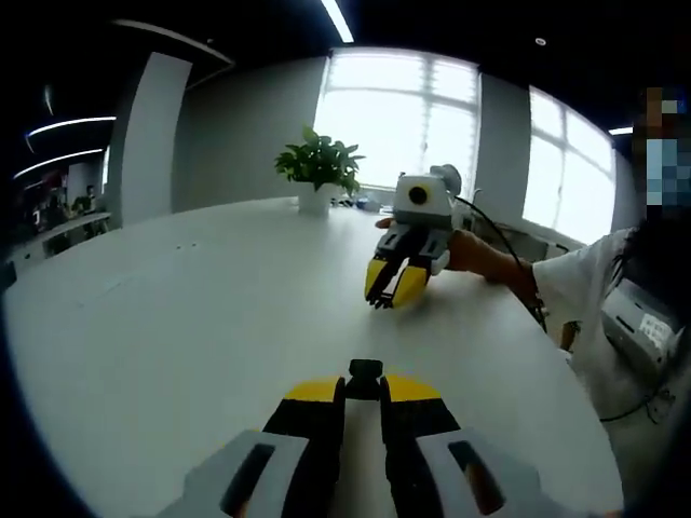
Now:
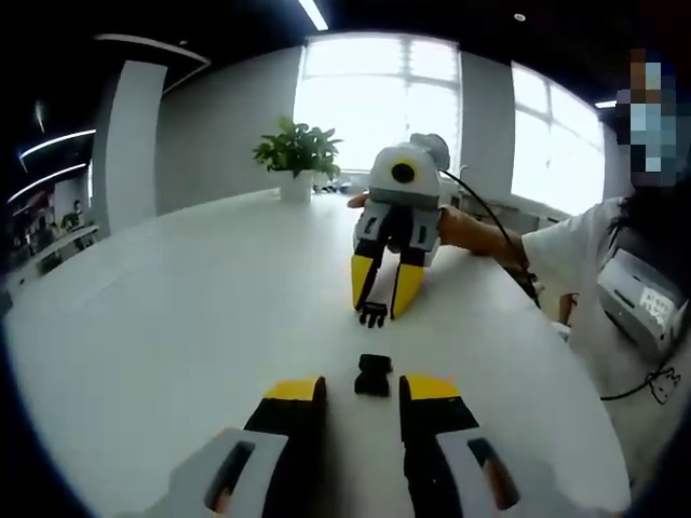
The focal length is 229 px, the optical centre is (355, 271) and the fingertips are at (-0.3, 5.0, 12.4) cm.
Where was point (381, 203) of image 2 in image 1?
[403, 224]
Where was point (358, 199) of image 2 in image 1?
[385, 221]
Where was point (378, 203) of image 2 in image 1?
[401, 224]
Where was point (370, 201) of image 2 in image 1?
[395, 222]
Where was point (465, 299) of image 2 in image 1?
[472, 315]
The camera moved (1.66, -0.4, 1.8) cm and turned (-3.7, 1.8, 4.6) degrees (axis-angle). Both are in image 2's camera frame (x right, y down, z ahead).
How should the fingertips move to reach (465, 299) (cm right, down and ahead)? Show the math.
Same point in image 1: (472, 315)
Lens distortion: too large to triangulate
Depth by eye ≈ 23.0 cm
Right of the camera ≈ 12.1 cm
Down from the camera ≈ 3.0 cm
Offset = (right, down, depth) - fingertips = (12.1, 3.0, 23.0) - (-0.3, 5.0, 12.4) = (12.4, -2.0, 10.6) cm
Would closing now pinch that exact spot? no
